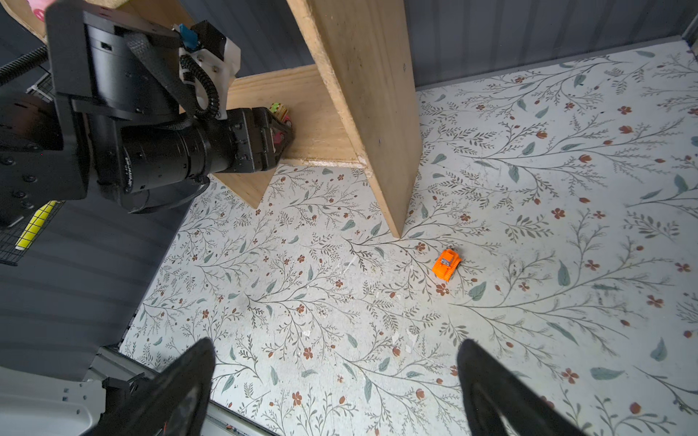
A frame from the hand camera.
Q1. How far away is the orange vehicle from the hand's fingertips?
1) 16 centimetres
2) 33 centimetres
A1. 2

